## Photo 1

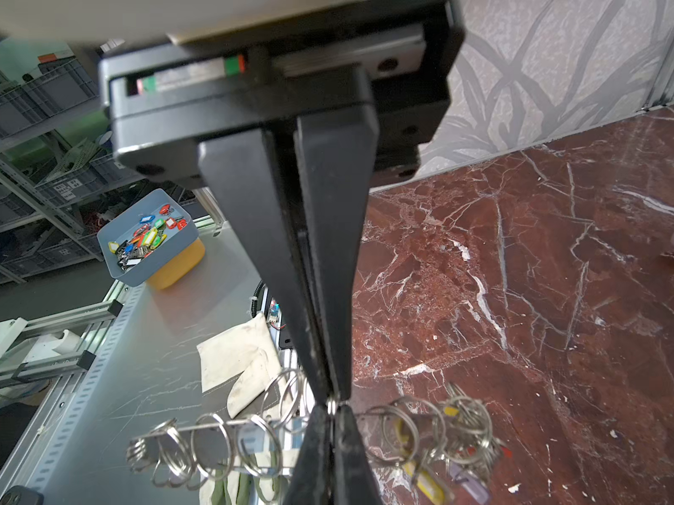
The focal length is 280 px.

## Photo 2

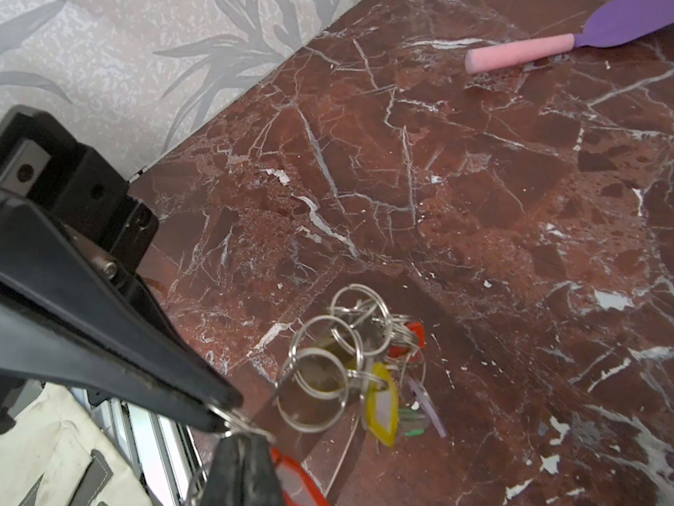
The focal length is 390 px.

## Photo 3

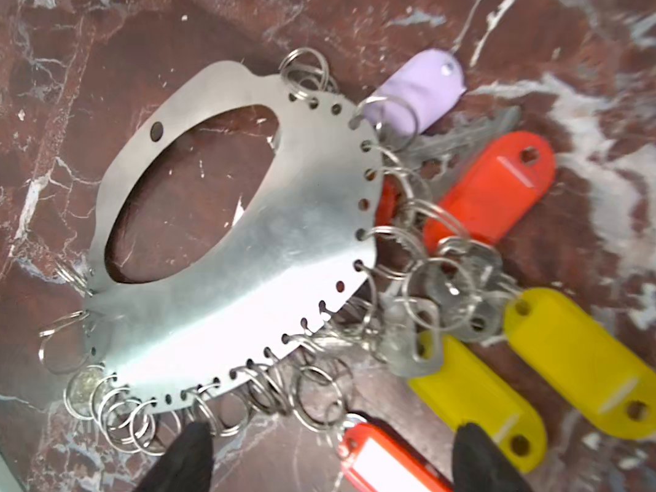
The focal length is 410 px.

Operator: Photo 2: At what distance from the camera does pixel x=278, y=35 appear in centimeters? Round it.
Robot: 73 cm
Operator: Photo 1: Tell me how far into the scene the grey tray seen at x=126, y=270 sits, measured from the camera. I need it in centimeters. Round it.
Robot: 59 cm
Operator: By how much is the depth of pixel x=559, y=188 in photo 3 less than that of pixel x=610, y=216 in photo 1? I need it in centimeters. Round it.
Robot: 32 cm
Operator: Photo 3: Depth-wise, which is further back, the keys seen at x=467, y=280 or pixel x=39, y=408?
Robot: pixel x=39, y=408
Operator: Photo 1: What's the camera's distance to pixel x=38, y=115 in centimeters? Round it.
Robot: 169 cm
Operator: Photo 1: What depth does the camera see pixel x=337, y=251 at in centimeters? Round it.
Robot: 8 cm
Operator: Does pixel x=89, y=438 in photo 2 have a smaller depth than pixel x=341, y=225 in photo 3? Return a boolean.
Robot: false
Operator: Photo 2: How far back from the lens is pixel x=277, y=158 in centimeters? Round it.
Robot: 54 cm
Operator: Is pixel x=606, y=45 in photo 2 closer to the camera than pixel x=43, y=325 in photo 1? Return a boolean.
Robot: true
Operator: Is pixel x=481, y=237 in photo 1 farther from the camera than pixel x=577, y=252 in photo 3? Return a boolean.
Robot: true
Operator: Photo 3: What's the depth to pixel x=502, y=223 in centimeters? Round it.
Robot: 13 cm
